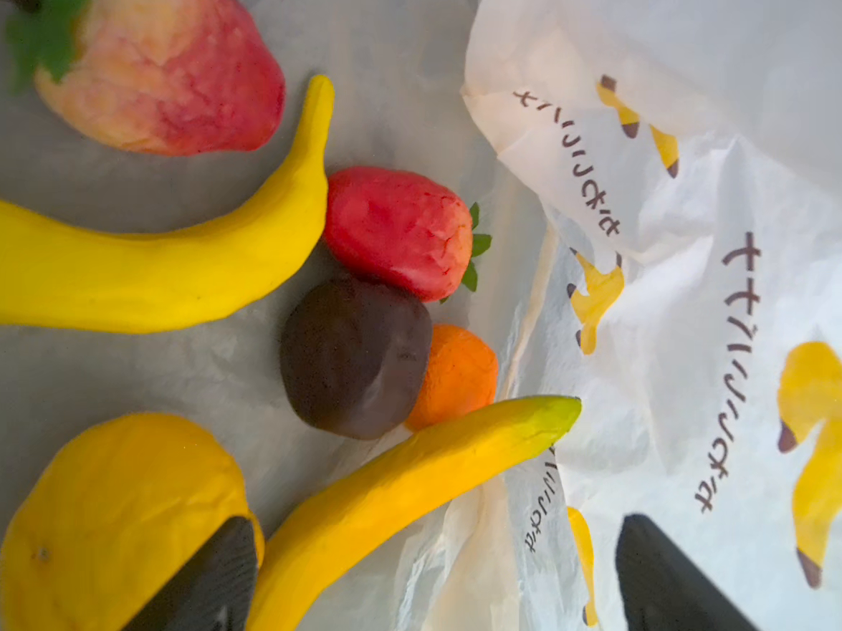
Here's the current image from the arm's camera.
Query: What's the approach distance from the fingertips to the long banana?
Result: 39 millimeters
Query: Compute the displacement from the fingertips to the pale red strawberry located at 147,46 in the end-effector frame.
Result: 72 millimeters to the left, 83 millimeters up, 69 millimeters forward
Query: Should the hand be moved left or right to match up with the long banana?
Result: left
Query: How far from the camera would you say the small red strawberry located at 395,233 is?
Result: 193 millimeters
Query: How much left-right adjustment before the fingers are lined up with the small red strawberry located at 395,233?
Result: 17 millimeters to the left
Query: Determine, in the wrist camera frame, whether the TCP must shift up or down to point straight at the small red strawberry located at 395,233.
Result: up
